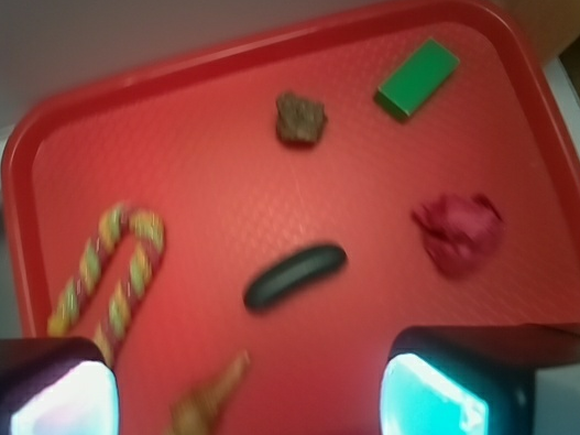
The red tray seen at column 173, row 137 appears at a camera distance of 27.7 cm.
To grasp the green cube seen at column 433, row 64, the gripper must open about 3.0 cm.
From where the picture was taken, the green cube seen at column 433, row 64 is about 25.5 cm away.
